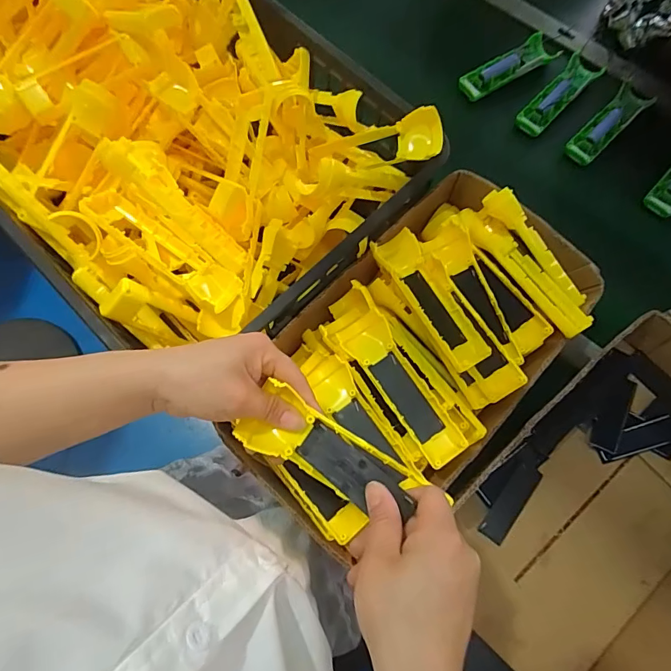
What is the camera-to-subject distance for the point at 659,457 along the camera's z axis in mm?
528

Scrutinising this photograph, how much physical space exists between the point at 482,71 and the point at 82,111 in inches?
22.38

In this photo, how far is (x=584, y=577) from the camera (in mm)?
491

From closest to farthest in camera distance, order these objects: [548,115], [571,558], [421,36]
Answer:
[571,558] < [548,115] < [421,36]

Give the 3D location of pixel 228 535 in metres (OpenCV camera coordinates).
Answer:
(-0.064, 0.120, 0.271)

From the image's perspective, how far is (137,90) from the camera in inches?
20.72

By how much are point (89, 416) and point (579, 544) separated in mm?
512

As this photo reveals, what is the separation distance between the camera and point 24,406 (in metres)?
0.290

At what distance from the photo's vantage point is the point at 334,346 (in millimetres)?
456

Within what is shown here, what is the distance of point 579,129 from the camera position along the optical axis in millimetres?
688

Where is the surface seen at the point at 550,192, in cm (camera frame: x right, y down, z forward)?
(33.1, -22.1, 69.7)

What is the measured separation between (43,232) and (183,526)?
15.76 inches

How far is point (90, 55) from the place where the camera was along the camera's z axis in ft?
1.621

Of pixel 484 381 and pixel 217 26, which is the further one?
pixel 217 26

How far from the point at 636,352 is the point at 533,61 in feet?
1.581

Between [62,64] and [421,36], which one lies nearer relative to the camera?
[62,64]

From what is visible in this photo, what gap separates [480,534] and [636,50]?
0.808 metres

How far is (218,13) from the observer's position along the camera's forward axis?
566mm

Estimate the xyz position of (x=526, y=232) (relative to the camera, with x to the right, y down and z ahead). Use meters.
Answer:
(0.218, -0.117, 0.518)

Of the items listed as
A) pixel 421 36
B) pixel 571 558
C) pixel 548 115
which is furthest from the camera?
pixel 421 36

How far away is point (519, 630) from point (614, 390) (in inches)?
11.36

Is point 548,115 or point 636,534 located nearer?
point 636,534

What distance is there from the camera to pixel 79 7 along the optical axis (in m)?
0.472
